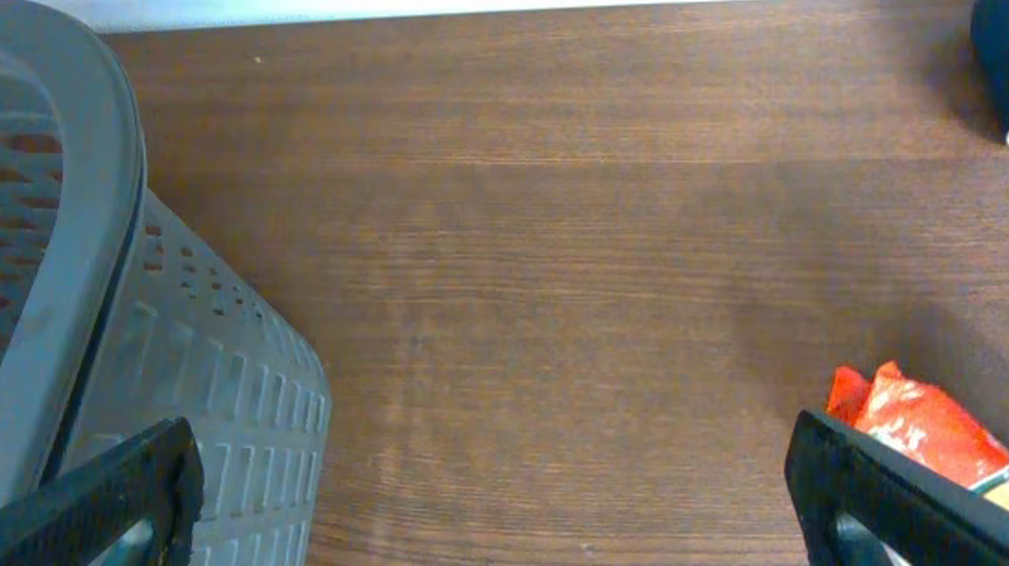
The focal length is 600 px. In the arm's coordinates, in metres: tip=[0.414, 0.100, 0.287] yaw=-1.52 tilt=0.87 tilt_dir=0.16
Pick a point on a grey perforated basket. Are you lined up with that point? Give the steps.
Grey perforated basket: pixel (93, 329)
Where the gripper would land, going straight down: (558, 483)
Gap right in the image ≈ -0.099 m
Gap up in the image ≈ 0.028 m
Image right, in the arm's axes = (cos(yaw), sin(yaw)) = (cos(-1.52), sin(-1.52)) = (0.051, -0.999)
Image up, in the arm's axes = (-sin(yaw), cos(yaw)) = (0.999, 0.051)
Move = gap right · image right + gap up · image up = -0.099 · (0.051, -0.999) + 0.028 · (0.999, 0.051) = (0.023, 0.100) m
New position = tip + move = (0.414, 0.100) + (0.023, 0.100) = (0.437, 0.200) m
Length of the move = √(0.023² + 0.100²) = 0.103 m
Lined up (within 0.02 m)? 0.103 ≥ 0.02, so no
